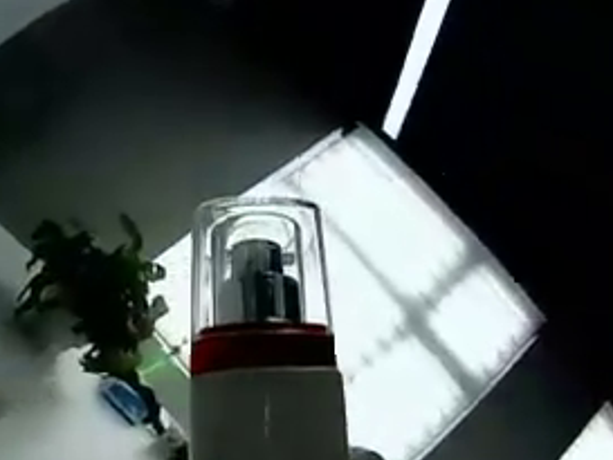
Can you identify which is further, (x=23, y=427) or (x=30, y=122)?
(x=30, y=122)

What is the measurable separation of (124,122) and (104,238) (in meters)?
0.811

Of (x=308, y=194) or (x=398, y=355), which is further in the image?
(x=308, y=194)

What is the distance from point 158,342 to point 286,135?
1.477 metres

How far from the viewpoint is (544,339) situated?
8.334ft

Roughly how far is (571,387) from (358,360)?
1358mm

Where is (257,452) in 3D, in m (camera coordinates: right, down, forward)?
(-0.011, 0.050, 0.098)

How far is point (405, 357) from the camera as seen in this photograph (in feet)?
8.111

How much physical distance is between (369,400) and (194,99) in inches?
84.30

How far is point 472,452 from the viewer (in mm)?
2236

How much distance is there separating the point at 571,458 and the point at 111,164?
3319 mm

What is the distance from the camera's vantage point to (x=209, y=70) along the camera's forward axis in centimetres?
310.0

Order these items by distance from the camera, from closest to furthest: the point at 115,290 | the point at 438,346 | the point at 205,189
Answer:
the point at 115,290
the point at 438,346
the point at 205,189

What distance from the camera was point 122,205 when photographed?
8.666 feet

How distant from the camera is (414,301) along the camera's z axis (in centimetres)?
261.0

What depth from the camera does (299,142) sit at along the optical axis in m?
2.956

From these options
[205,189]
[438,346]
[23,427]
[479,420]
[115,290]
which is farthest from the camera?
[205,189]

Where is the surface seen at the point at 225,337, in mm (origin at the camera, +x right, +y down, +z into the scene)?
(-20, 26, 111)

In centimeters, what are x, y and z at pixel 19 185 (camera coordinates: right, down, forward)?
(-178.6, -35.4, 259.8)

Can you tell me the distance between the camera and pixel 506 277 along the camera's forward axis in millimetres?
2715

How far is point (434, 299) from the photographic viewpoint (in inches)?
103.37

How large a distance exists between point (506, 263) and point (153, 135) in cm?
230.1
